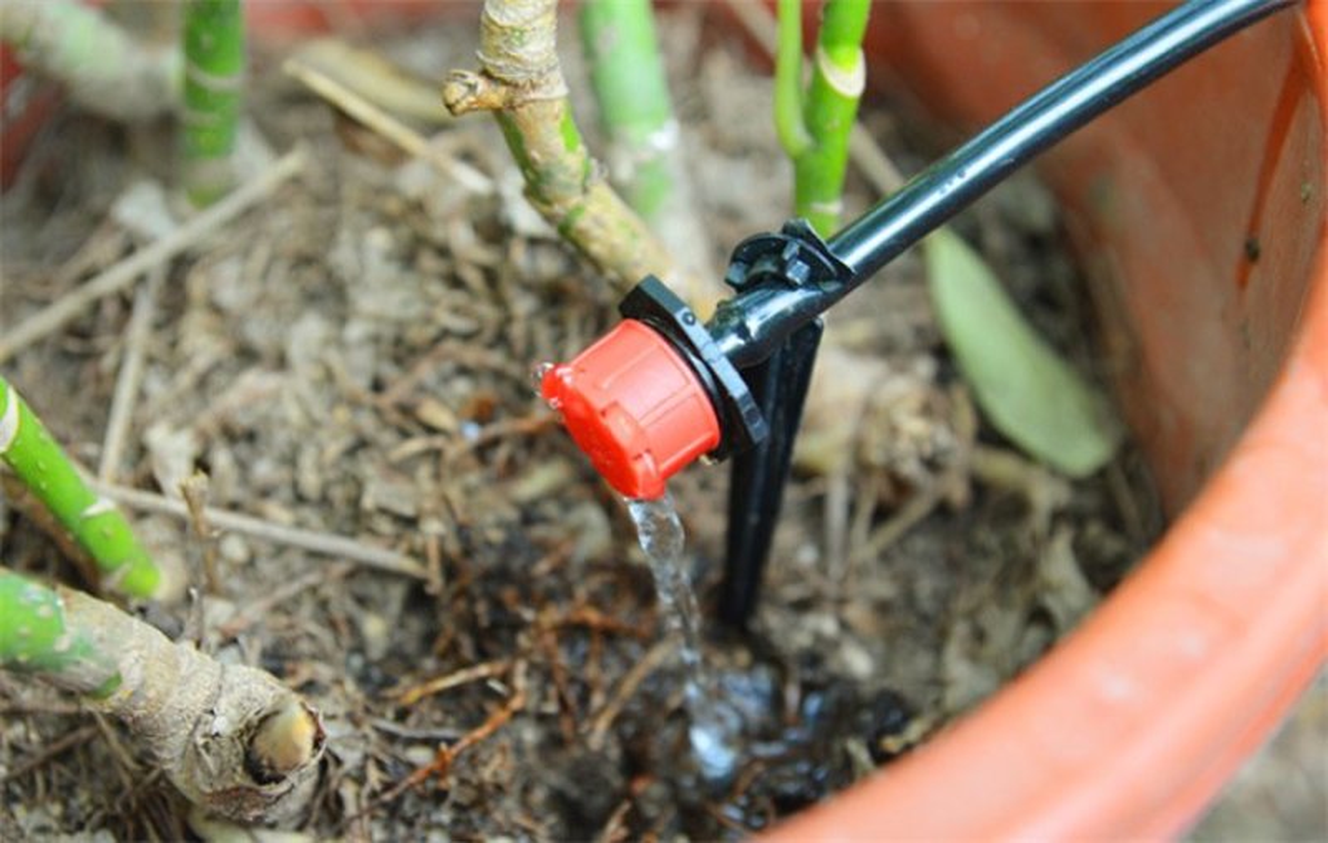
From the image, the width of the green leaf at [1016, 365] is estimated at 15 millimeters.
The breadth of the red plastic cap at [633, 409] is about 19 millimeters.
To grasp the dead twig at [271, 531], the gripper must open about 3 millimeters.
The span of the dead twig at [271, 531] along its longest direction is 52 millimeters.
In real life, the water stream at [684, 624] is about 43 millimeters long.
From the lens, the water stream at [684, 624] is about 365 millimeters away.
